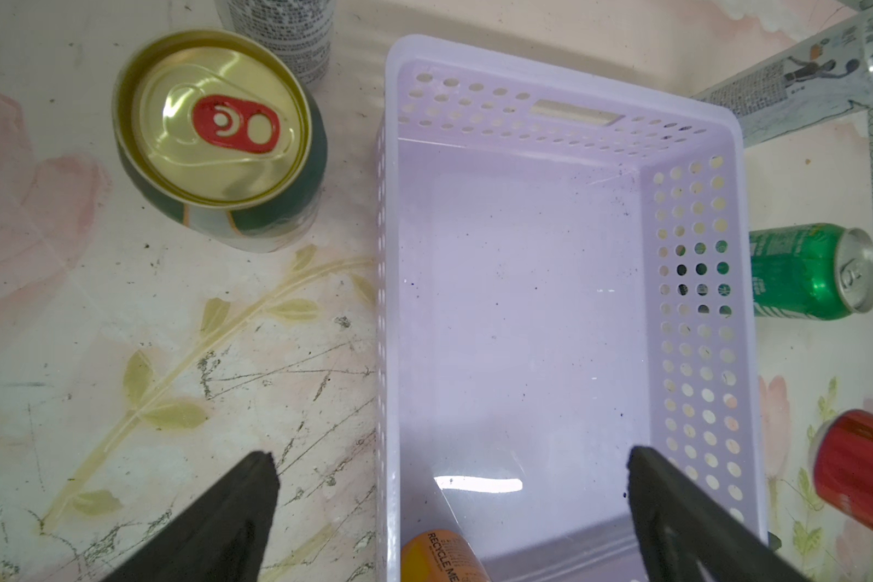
fingers -> the orange can at (441, 570): lateral, vertical, depth? Answer in a sentence.

The fingertips will meet the orange can at (441, 570) after a gripper-frame move of 0.5 cm left, 14.6 cm down and 4.8 cm forward.

Is the target, the green can at (816, 265), left or right of where the fingers are? Answer in a sentence.

Relative to the gripper, the green can at (816, 265) is on the right.

How far apart are the jaw tips and the basket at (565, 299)? Answer in a sentence.

The separation between the fingertips and the basket measures 22.2 cm.

How far ahead along the tool axis is the green can at (816, 265) from the TCP? Answer in a sentence.

The gripper's remaining advance to be level with the green can at (816, 265) is 15.7 cm.

